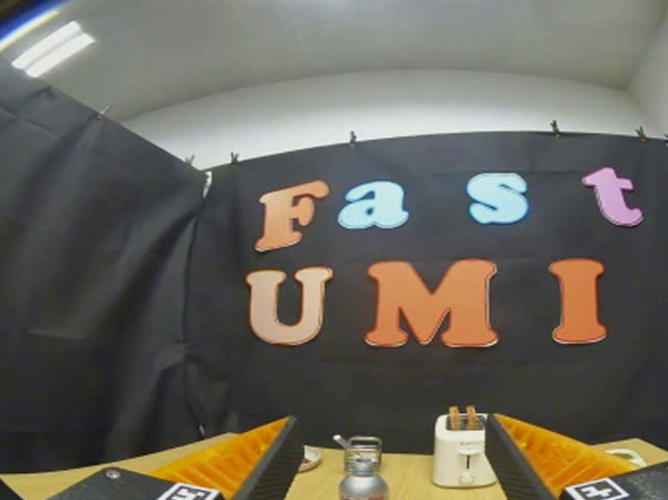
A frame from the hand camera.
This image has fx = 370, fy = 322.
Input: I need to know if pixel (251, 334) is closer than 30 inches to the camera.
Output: no
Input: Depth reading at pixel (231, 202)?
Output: The camera is 55.5 inches from pixel (231, 202).
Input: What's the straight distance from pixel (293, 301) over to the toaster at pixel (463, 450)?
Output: Looks like 29.6 inches.
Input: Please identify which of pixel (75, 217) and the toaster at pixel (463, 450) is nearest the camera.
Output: The toaster at pixel (463, 450).
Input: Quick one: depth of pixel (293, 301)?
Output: About 45.6 inches from the camera.
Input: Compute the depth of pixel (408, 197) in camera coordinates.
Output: It's about 44.4 inches away.
